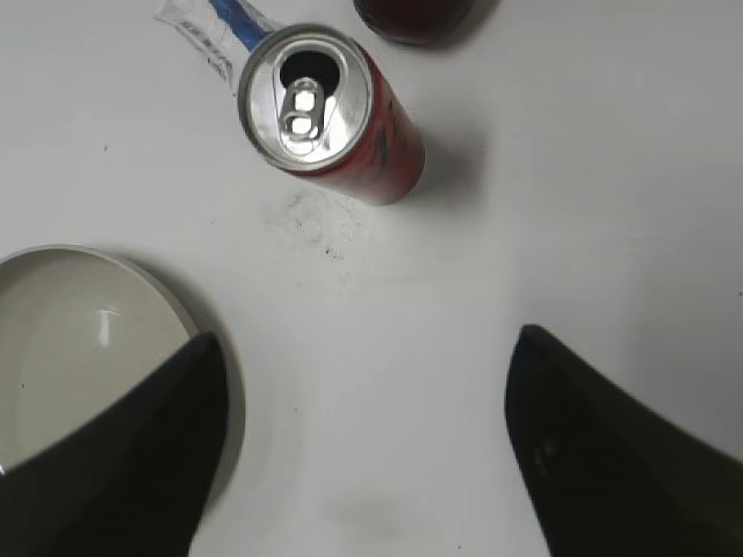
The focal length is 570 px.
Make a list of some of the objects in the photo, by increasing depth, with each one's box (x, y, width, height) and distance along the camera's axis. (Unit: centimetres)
1. red soda can: [238, 24, 187, 180]; 21.1 cm
2. clear plastic packet: [154, 0, 122, 95]; 26.2 cm
3. beige bowl: [0, 246, 197, 225]; 38.9 cm

